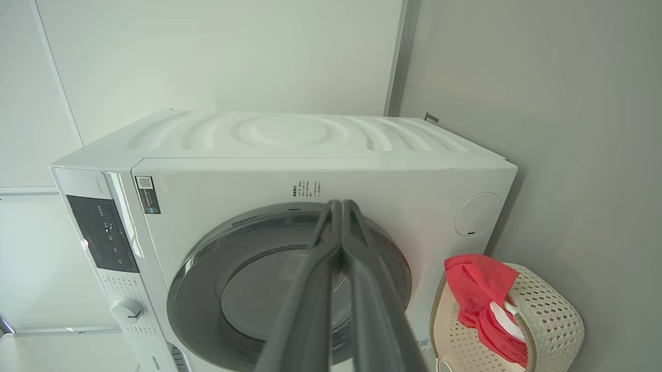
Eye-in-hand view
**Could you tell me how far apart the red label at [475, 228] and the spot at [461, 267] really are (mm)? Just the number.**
no red label in view

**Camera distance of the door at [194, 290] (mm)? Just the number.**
427

